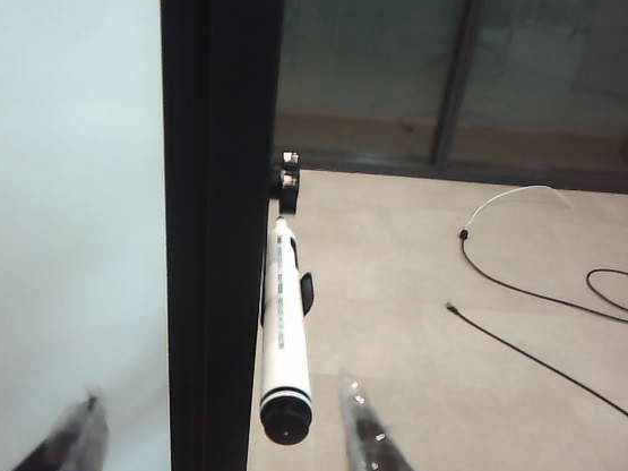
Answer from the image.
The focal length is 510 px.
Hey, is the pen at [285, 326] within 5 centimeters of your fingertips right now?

No.

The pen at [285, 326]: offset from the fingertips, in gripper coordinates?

Right: 1.2 centimeters / down: 4.5 centimeters / forward: 6.6 centimeters.

